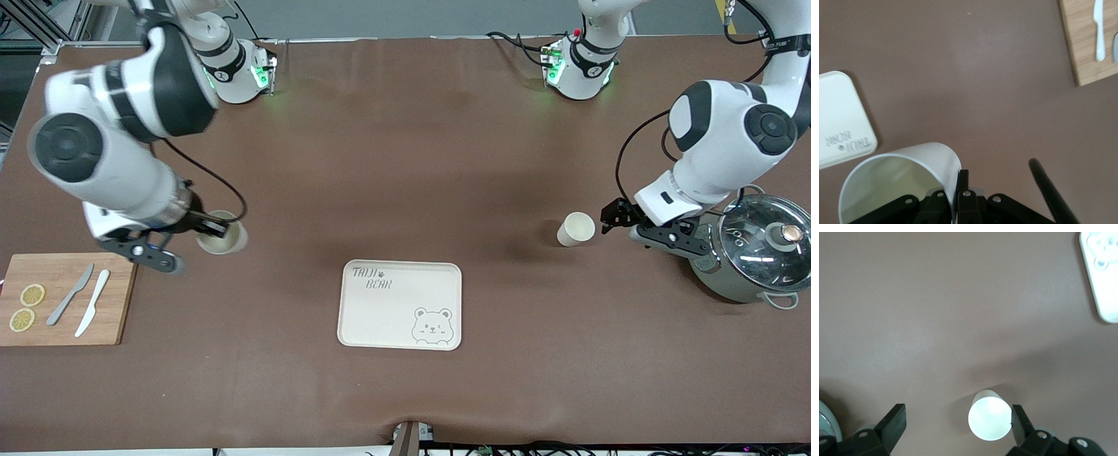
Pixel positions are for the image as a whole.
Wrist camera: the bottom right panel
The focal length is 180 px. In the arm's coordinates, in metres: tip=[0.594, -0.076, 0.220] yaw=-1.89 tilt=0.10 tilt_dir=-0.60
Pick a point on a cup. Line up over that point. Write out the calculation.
Cup: at (990, 421)
Going straight down, the gripper lands at: (962, 375)
Gap right in the picture: about 0.048 m
Gap up in the picture: about -0.069 m
Picture right, in the arm's axes = (cos(yaw), sin(yaw)) = (cos(-1.89), sin(-1.89)) = (-0.314, -0.949)
Picture up, in the arm's axes = (-sin(yaw), cos(yaw)) = (0.949, -0.314)
Move = gap right * picture right + gap up * picture up = 0.048 * (-0.314, -0.949) + (-0.069) * (0.949, -0.314) = (-0.081, -0.024) m
Goal = tip + move = (0.594, -0.076) + (-0.081, -0.024) = (0.513, -0.100) m
Distance to move = sqrt((-0.081)^2 + (-0.024)^2) = 0.084 m
Already lined up (within 0.02 m)? 0.084 >= 0.02, so no
